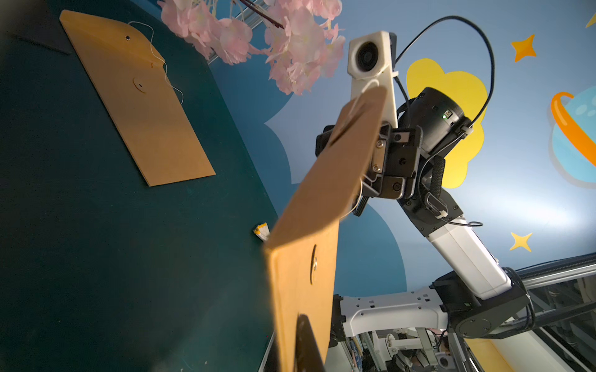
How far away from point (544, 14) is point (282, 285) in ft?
2.830

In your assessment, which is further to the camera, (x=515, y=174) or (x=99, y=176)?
(x=515, y=174)

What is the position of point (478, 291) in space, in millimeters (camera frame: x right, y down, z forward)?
(315, 142, 354)

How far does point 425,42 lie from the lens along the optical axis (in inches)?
21.95

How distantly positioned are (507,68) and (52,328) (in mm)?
936

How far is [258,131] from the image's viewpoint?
689 millimetres

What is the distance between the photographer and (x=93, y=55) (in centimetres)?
30.1

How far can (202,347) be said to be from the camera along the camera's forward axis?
29.8cm

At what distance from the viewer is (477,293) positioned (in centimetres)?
35.6

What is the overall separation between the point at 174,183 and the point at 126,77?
0.578 ft

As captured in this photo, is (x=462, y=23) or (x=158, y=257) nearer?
(x=158, y=257)

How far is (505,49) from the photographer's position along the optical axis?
1.728 ft

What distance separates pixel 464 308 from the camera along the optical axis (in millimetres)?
379

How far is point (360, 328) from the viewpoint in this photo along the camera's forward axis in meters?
0.430

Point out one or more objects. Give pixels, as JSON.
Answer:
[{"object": "brown paper", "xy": [309, 205]}]

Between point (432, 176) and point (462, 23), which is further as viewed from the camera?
point (462, 23)

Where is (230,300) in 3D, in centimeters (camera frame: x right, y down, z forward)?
(-11.4, 16.6, 37.6)

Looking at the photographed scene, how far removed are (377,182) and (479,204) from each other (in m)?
0.644
